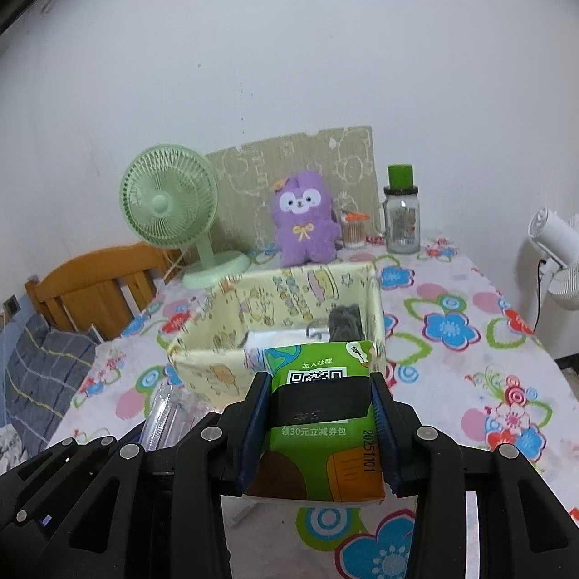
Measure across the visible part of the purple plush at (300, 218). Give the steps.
Actual span ≈ 12.3 cm
Edges: (275, 222), (331, 214)
Span in the image = sqrt((331 - 275)^2 + (222 - 214)^2) = 57 px
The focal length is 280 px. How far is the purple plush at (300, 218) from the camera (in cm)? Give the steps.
Distance from the camera = focal length * actual span / span in the image = 280 * 12.3 / 57 = 60.4 cm
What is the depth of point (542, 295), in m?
0.580
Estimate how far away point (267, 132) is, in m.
0.557
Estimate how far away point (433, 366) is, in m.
0.296
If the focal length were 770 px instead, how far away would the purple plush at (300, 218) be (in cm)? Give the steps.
Distance from the camera = focal length * actual span / span in the image = 770 * 12.3 / 57 = 166.2 cm
